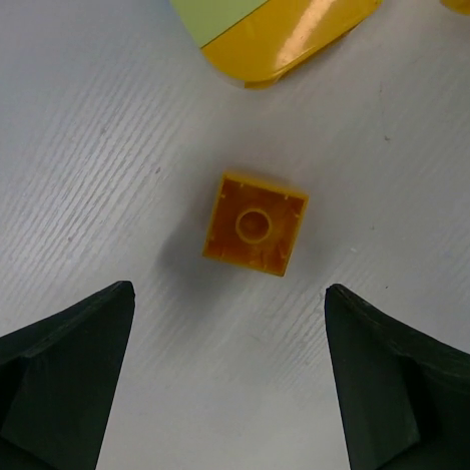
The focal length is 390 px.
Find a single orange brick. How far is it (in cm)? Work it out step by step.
Location: (255, 221)
Endpoints: (242, 266), (267, 181)
Size in pixels = √((267 - 242)² + (266 - 181)²) = 89 px
Actual size ≈ 3.3 cm
Depth = focal length × actual size / size in pixels = 390 × 3.3 / 89 = 14.5 cm
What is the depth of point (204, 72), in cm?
14.2
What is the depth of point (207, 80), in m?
0.143
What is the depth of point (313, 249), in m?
0.163
